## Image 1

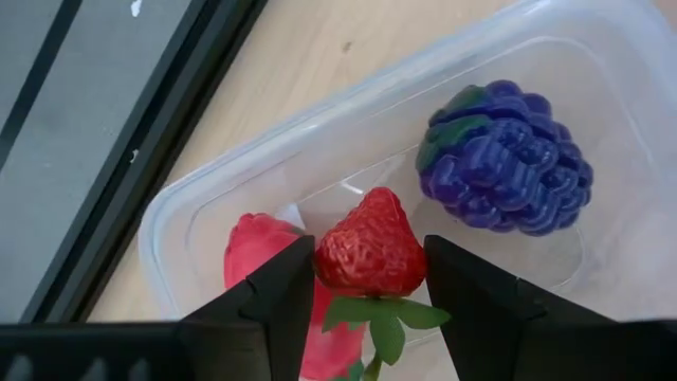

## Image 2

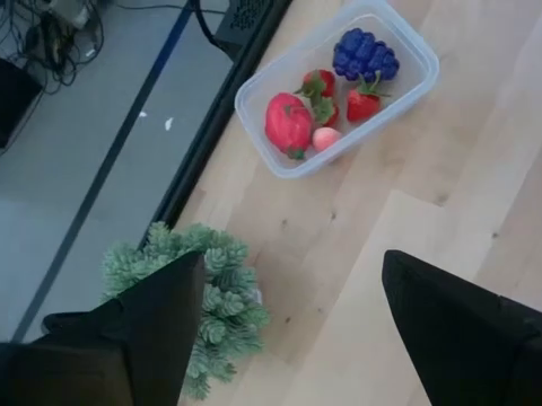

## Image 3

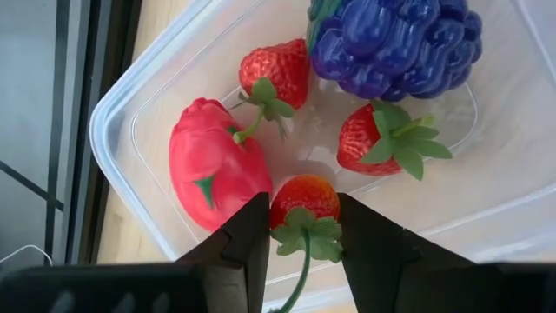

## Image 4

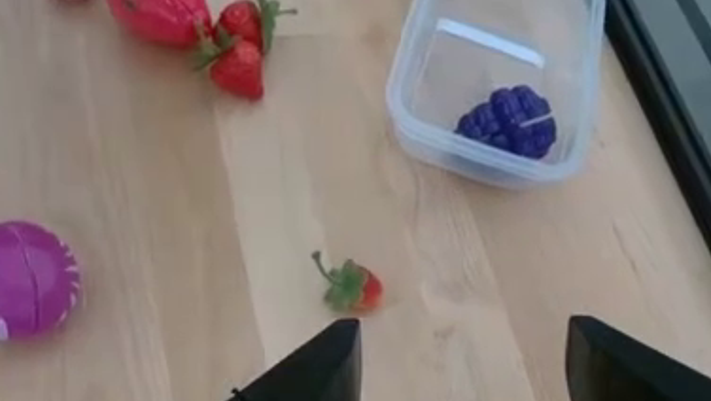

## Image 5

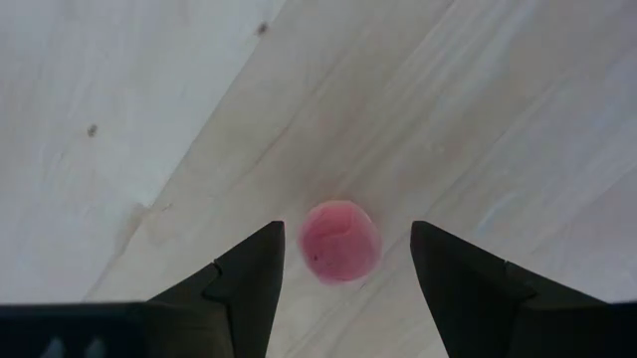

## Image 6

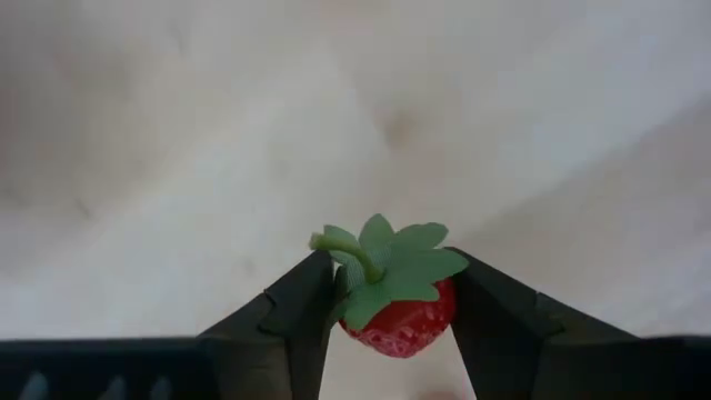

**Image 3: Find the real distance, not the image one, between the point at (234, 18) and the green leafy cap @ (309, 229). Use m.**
0.106

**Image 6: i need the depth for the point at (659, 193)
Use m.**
0.136

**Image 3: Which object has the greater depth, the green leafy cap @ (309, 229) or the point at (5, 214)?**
point at (5, 214)

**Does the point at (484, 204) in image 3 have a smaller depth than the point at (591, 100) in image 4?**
yes

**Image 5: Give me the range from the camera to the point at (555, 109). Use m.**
0.119

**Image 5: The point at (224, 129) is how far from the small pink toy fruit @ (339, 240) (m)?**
0.065

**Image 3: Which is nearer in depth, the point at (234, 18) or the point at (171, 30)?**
point at (171, 30)

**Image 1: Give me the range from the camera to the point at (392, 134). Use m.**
0.150

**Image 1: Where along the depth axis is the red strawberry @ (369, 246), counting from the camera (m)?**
0.091

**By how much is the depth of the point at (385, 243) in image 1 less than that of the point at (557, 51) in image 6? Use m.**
0.039

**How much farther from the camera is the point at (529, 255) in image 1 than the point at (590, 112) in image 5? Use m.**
0.027

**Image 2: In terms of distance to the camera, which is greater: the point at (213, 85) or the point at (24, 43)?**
point at (24, 43)

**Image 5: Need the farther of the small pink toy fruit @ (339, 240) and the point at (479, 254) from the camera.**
small pink toy fruit @ (339, 240)

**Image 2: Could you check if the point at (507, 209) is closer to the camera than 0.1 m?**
no

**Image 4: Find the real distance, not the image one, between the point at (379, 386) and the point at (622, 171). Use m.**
0.228

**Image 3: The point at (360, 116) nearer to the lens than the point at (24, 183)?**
yes

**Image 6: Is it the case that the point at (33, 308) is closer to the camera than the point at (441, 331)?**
no

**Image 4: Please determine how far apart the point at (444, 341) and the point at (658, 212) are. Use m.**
0.181

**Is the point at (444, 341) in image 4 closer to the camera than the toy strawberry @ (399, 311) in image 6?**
no

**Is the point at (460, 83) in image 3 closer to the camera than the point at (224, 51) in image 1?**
yes

